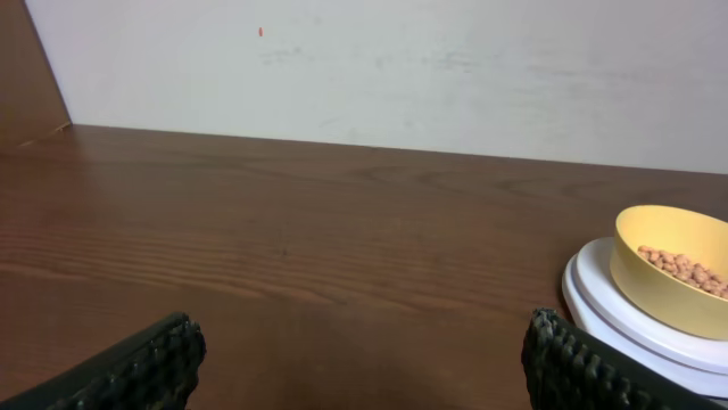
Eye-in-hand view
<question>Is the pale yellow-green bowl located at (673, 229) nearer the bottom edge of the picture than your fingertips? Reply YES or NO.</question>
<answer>NO.</answer>
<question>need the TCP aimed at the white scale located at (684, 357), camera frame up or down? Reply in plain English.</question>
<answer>Move down in the image.</answer>
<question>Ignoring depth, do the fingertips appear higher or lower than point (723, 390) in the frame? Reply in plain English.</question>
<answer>The fingertips are higher in the frame.</answer>
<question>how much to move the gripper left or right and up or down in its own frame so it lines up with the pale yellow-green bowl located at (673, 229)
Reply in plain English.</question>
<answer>Move the gripper 274 mm right and 90 mm down.</answer>
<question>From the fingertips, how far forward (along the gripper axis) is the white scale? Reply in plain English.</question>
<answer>About 114 mm, forward only.</answer>
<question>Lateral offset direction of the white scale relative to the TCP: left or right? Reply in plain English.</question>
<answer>Right for the white scale.</answer>
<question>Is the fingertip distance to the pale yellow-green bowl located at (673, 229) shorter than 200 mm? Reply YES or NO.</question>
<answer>NO.</answer>
